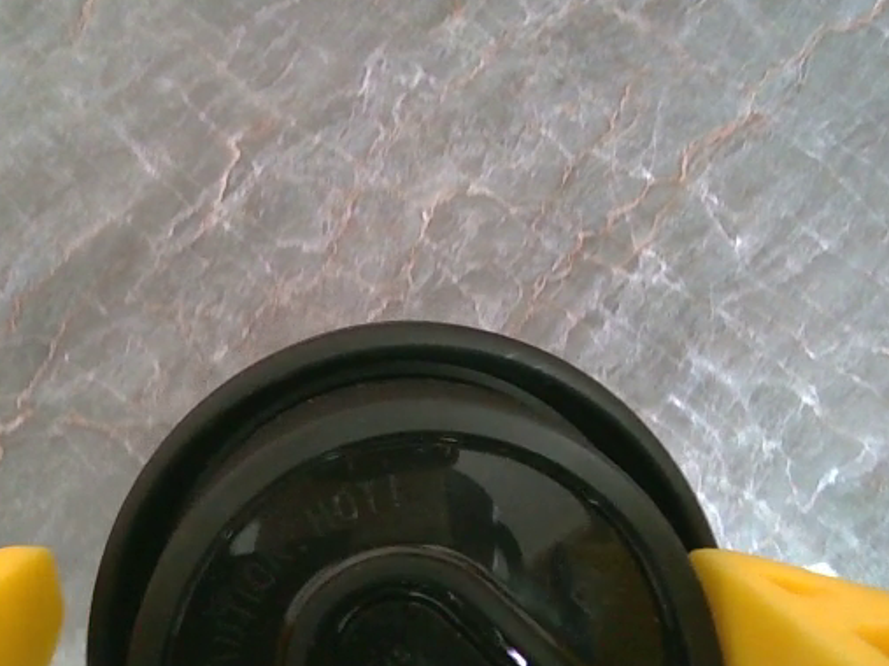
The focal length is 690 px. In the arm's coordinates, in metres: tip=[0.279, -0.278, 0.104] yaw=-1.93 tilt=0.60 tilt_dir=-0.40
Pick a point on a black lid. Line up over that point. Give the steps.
Black lid: at (388, 544)
Where the gripper would land: (366, 581)
Offset right in the picture ≈ 0.003 m
Offset up in the picture ≈ 0.006 m
Picture right, in the arm's axes = (cos(yaw), sin(yaw)) = (cos(-1.93), sin(-1.93)) = (-0.352, -0.936)
Picture up, in the arm's axes = (-sin(yaw), cos(yaw)) = (0.936, -0.352)
Move = offset right × picture right + offset up × picture up = 0.003 × (-0.352, -0.936) + 0.006 × (0.936, -0.352) = (0.005, -0.005) m
Goal = tip + move = (0.279, -0.278) + (0.005, -0.005) = (0.284, -0.283) m
Distance to move = √(0.005² + (-0.005)²) = 0.007 m
Already lined up (within 0.02 m)? 0.007 < 0.02, so yes
